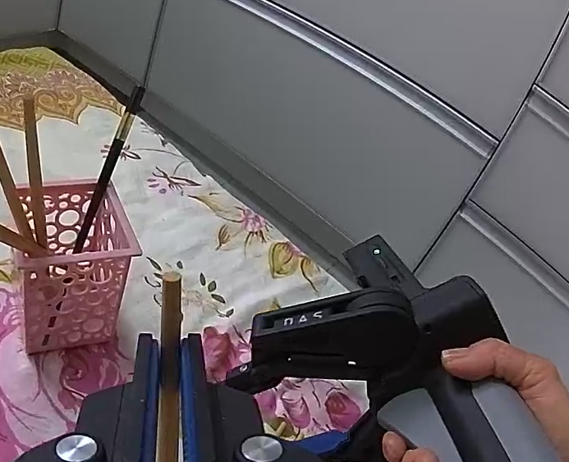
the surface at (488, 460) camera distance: 186mm
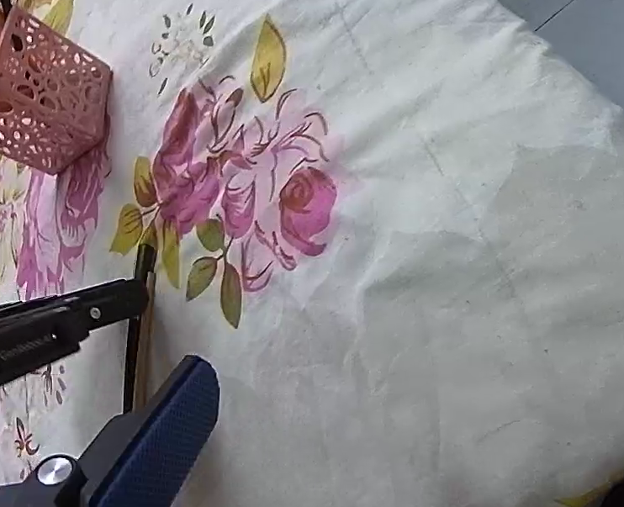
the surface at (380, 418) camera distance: 189mm
